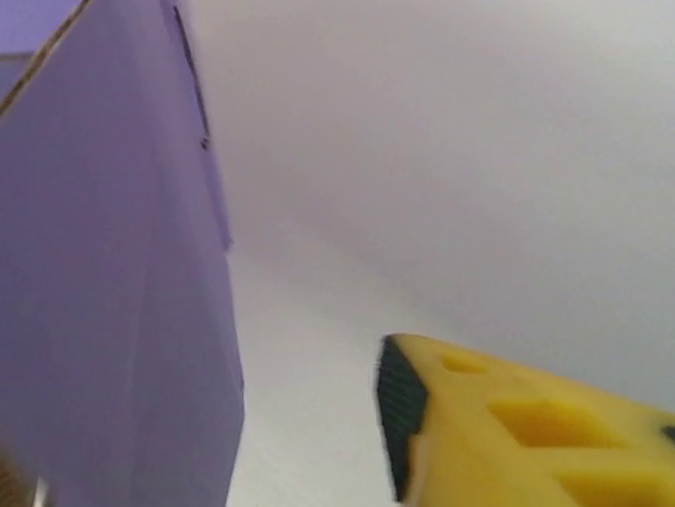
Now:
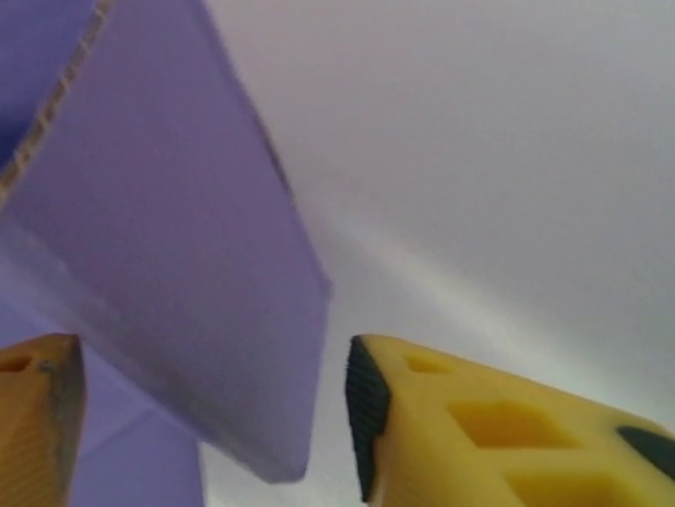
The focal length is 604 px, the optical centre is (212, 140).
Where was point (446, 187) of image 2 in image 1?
[393, 245]
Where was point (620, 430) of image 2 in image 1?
on the gripper
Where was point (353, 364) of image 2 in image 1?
on the gripper
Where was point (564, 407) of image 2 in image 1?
on the gripper
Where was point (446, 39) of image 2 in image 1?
[396, 140]
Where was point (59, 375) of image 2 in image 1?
on the gripper
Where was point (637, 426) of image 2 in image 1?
on the gripper
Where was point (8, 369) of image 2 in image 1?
on the gripper
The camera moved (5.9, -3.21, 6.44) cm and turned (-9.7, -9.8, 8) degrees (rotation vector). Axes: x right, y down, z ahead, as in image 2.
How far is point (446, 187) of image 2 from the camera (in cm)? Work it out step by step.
In image 1: (393, 245)
Lens distortion: small
With the camera's turn undone = (393, 245) rotated by (9.7, 9.8, -8) degrees = (517, 110)
Disparity in y = 110 - 187 = -77 px
Pixels from centre = 110 - 140 = -30 px
Depth = (focal length × move down - pixels from centre × move ahead) / disparity = (604 × (-3.21) - (-30) × 6.44) / (-77) = (-1938.84 - (-193.2)) / (-77) = -1745.64 / (-77) = 22.7 cm
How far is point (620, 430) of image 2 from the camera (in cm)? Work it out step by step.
In image 1: it moves with the camera, so can't triangulate
Estimated depth ≈ 6.4 cm
